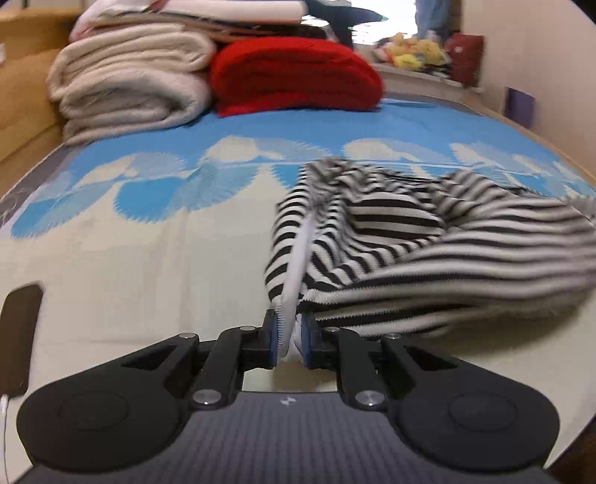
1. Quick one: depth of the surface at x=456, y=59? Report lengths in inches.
Its depth is about 47.8 inches.
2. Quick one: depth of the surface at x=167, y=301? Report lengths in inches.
Its depth is about 10.4 inches.
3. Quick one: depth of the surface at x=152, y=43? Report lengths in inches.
Its depth is about 24.5 inches.
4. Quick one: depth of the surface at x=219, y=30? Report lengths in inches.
Its depth is about 27.2 inches.
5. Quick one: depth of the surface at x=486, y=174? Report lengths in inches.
Its depth is about 20.2 inches.
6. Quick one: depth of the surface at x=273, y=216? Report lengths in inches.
Its depth is about 14.7 inches.
